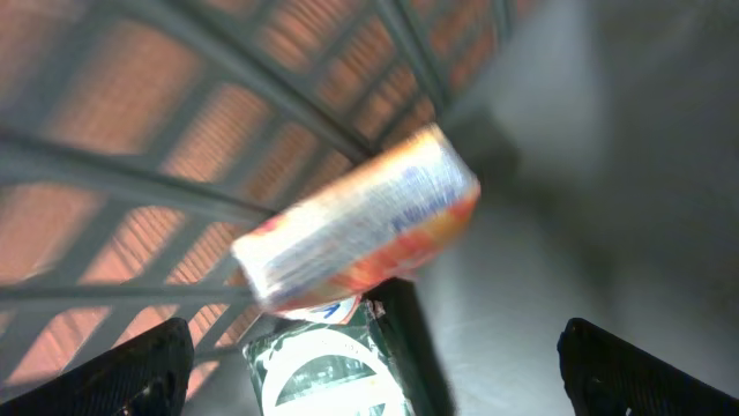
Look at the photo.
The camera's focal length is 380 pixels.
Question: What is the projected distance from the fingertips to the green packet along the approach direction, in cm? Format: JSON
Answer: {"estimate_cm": 3.9}

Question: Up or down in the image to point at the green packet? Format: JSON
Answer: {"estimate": "down"}

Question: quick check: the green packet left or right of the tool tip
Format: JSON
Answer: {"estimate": "left"}

